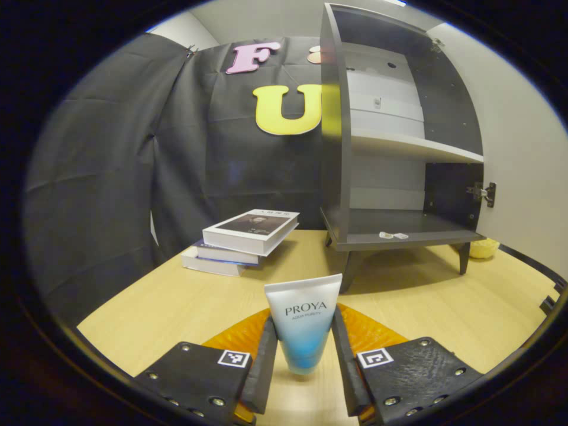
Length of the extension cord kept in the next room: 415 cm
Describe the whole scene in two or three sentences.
A gripper with two black-and-orange fingers is at a light wooden tabletop, with a white and blue tube between its fingers. Behind it are a small stack of books and a dark grey cabinet with open compartments. A black cloth with colourful letters hanging on it forms the backdrop.

Which one is closer to the lens, the spot at pixel 415,156 or the tube located at 305,322, in this image? Tell me briefly.
The tube located at 305,322.

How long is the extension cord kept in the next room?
The extension cord kept in the next room is 415 cm long.

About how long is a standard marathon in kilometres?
About 42.2 km

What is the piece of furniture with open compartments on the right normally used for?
It is normally used for storing or displaying things on its shelves.

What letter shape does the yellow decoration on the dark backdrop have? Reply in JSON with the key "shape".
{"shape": "U"}

